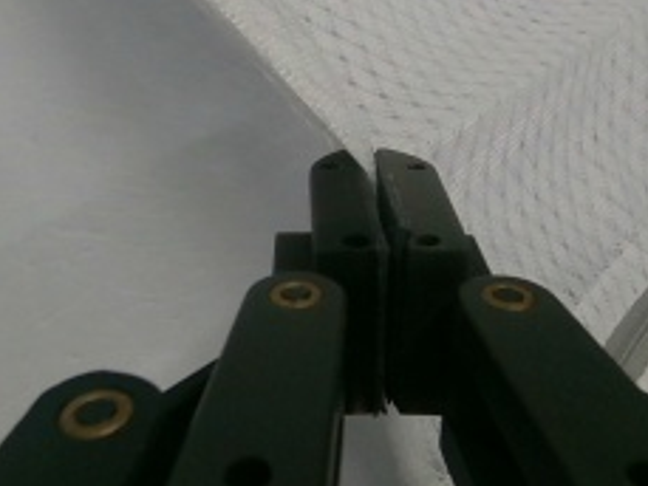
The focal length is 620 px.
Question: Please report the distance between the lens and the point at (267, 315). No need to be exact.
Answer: About 0.07 m.

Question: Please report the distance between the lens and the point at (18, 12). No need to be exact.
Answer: About 0.13 m.

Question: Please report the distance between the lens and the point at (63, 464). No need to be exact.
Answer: About 0.05 m.

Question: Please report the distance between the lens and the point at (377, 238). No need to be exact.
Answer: About 0.08 m.

